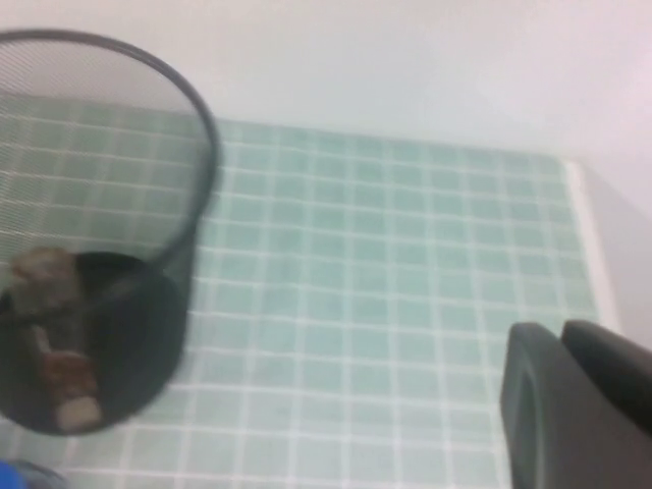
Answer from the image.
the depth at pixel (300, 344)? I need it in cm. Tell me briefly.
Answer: From the viewpoint of this photo, pixel (300, 344) is 55.6 cm away.
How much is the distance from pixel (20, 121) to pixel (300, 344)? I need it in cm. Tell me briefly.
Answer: In the real scene, pixel (20, 121) and pixel (300, 344) are separated by 38.7 cm, point to point.
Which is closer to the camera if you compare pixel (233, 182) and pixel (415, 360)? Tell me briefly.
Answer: Comparing how far pixel (233, 182) and pixel (415, 360) are from the camera, the nearer is pixel (415, 360).
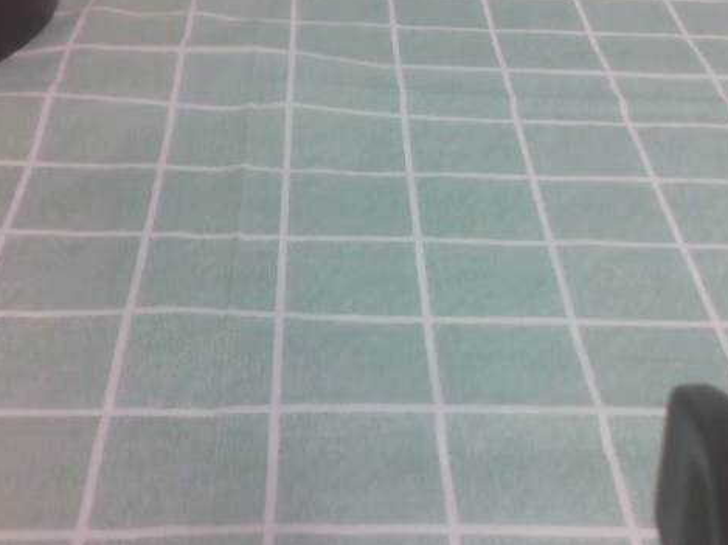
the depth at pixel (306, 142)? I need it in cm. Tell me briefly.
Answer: From the viewpoint of this photo, pixel (306, 142) is 45.4 cm away.
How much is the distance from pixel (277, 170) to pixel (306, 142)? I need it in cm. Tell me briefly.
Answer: In the real scene, pixel (277, 170) and pixel (306, 142) are separated by 2.8 cm, point to point.
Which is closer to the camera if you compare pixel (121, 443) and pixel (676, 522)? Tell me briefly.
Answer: Comparing how far pixel (121, 443) and pixel (676, 522) are from the camera, the nearer is pixel (676, 522).
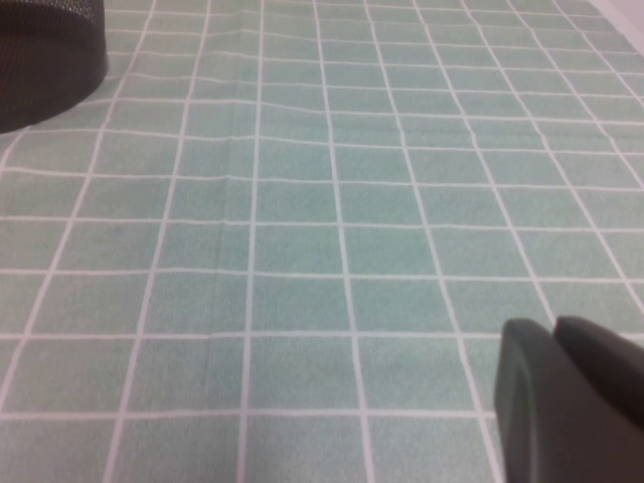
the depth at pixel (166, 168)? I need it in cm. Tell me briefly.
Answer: From the viewpoint of this photo, pixel (166, 168) is 43.4 cm away.
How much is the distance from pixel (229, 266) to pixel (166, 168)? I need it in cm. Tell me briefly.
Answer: In the real scene, pixel (229, 266) and pixel (166, 168) are separated by 11.6 cm, point to point.
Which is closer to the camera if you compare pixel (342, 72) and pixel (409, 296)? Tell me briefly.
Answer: Comparing how far pixel (342, 72) and pixel (409, 296) are from the camera, the nearer is pixel (409, 296).
